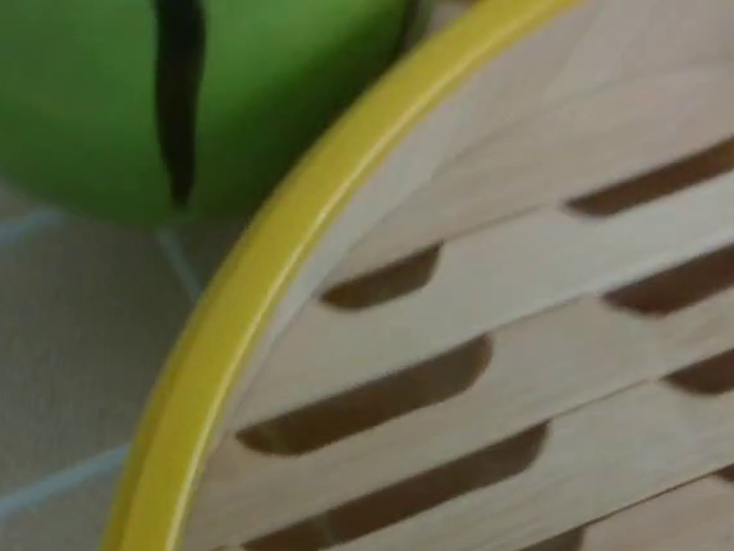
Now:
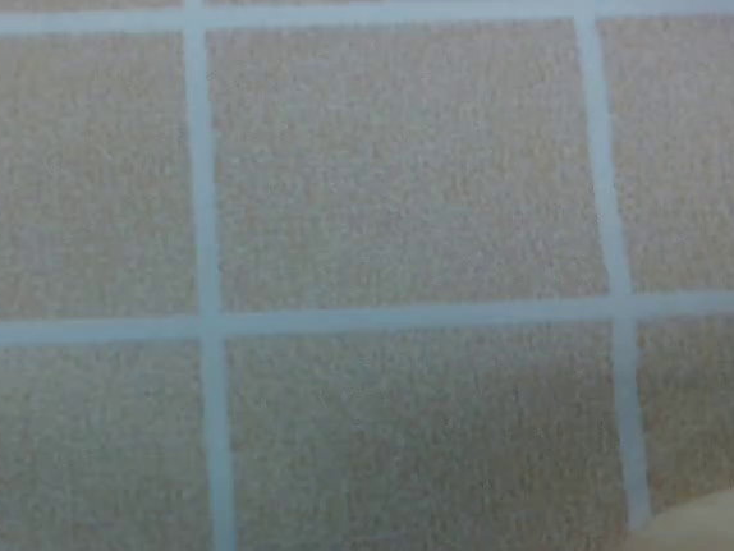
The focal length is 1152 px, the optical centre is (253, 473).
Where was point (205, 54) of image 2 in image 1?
out of view
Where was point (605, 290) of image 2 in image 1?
out of view
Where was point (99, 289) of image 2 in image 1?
out of view
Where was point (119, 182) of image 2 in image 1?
out of view
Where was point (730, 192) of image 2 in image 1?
out of view
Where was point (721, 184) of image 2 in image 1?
out of view
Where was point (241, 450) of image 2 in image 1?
out of view
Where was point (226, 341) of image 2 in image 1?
out of view
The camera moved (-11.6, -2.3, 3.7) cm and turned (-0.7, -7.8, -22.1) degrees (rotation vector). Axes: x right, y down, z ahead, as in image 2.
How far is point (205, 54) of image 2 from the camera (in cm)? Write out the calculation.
Match in image 1: out of view, so can't triangulate
Depth by eye ≈ 14.7 cm
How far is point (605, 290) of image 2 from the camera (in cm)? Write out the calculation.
Match in image 1: out of view, so can't triangulate
Depth by eye ≈ 14.3 cm
